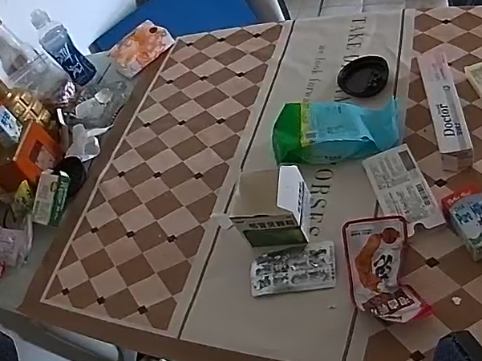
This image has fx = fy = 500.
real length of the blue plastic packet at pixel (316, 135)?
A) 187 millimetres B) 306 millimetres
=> A
